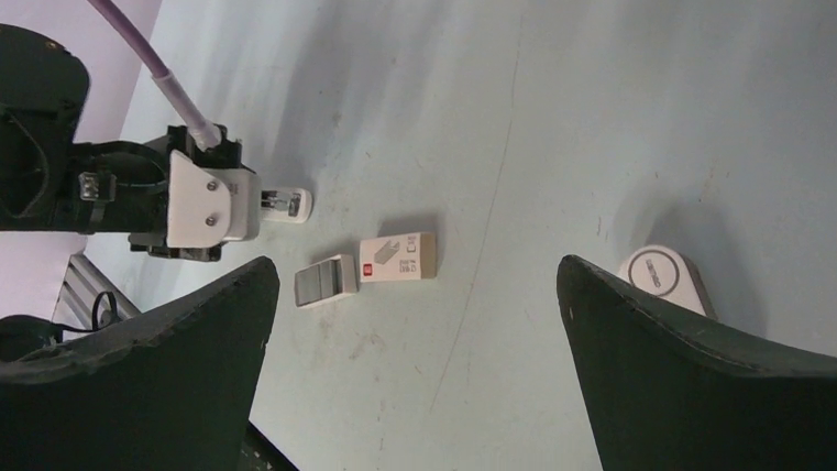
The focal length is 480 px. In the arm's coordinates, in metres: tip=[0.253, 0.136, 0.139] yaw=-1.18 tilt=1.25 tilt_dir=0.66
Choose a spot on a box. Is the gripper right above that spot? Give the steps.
Box: at (395, 256)
Where the gripper would land: (576, 292)
Gap right in the picture ≈ -0.111 m
Gap up in the picture ≈ 0.030 m
Picture right, in the arm's axes = (cos(yaw), sin(yaw)) = (cos(-1.18), sin(-1.18)) = (0.381, -0.925)
Picture up, in the arm's axes = (-sin(yaw), cos(yaw)) = (0.925, 0.381)
Move = gap right · picture right + gap up · picture up = -0.111 · (0.381, -0.925) + 0.030 · (0.925, 0.381) = (-0.015, 0.114) m
Target = tip + move = (0.253, 0.136) + (-0.015, 0.114) = (0.238, 0.250) m
Length of the move = √((-0.015)² + 0.114²) = 0.115 m
Lined up (within 0.02 m)? 0.115 ≥ 0.02, so no
